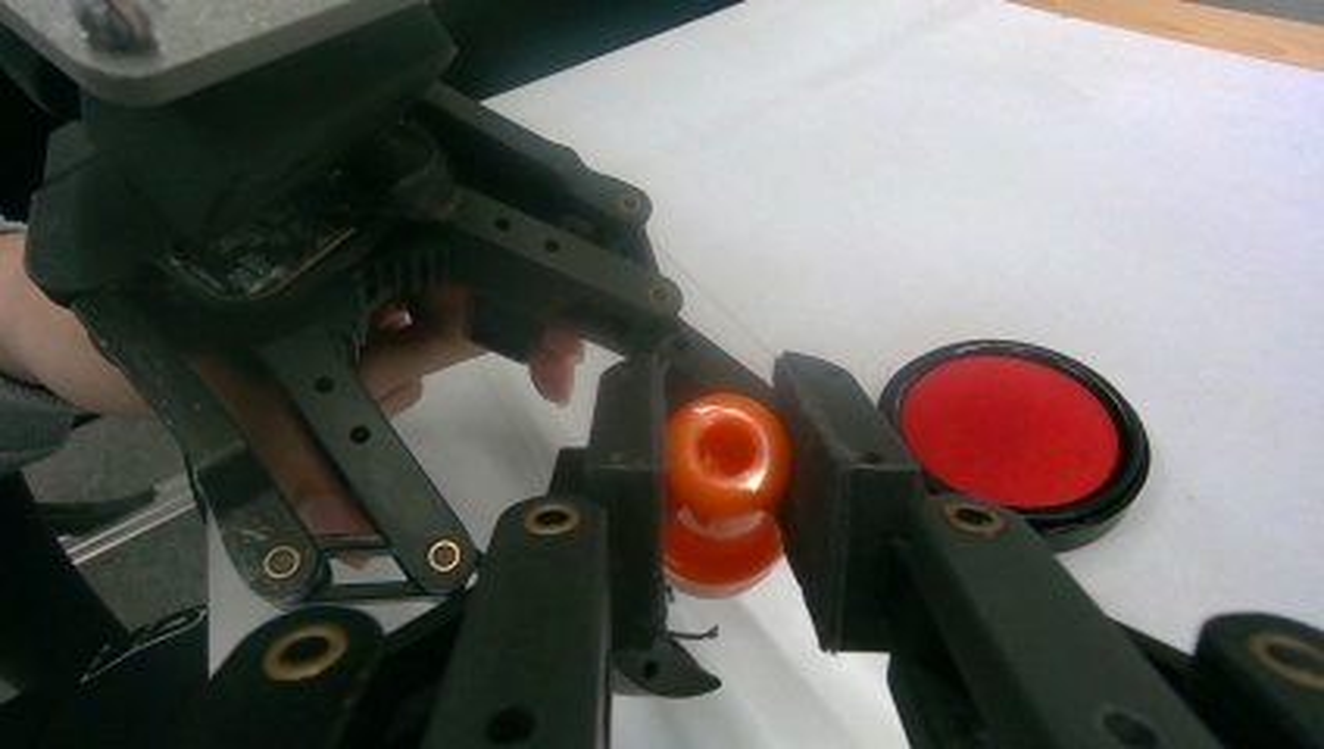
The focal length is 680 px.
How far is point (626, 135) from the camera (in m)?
0.38
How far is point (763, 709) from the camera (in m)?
0.16
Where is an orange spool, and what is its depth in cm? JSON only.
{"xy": [729, 444], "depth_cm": 9.7}
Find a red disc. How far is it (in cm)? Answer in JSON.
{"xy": [1010, 429], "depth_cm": 18.7}
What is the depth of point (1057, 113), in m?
0.32
